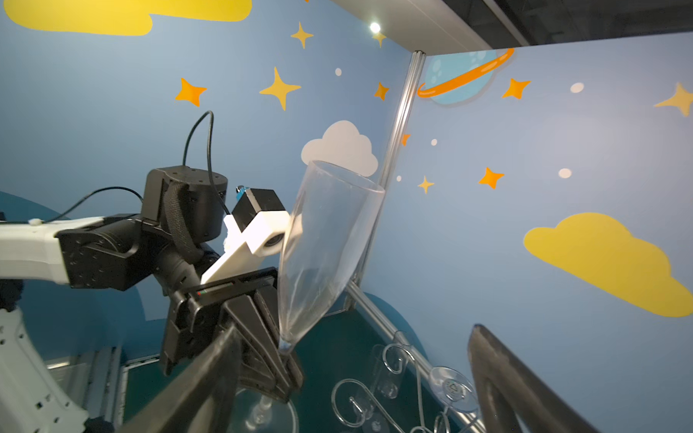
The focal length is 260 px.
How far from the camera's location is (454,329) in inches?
30.17

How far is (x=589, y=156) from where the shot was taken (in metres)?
0.520

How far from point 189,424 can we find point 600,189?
2.332 feet

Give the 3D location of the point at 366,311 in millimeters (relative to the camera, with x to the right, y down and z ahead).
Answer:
(73, 325, 989)

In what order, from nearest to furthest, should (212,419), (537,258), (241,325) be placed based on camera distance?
(212,419), (241,325), (537,258)

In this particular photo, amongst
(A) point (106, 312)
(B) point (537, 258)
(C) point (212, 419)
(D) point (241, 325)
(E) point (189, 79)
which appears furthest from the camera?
(A) point (106, 312)

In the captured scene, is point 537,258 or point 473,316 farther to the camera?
point 473,316

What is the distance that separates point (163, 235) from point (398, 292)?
79.0cm

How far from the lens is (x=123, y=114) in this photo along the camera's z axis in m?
0.516

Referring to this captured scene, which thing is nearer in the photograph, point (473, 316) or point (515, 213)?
point (515, 213)

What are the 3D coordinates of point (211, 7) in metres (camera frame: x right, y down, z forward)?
(-0.294, -0.424, 0.521)

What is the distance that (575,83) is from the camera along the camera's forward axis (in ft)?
1.745

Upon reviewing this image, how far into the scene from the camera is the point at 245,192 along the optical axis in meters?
0.219

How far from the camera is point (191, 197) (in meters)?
0.263

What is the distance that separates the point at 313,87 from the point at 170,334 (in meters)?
0.664

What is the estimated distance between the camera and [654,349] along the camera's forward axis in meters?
0.468

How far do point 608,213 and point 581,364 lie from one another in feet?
0.956

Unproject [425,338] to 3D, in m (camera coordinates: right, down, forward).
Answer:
(0.250, 0.354, 0.843)

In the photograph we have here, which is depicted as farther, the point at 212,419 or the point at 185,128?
the point at 185,128

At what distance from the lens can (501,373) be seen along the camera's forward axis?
0.073 meters

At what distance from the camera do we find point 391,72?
2.744ft

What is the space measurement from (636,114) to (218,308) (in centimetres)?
73.7

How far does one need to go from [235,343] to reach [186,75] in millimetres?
638
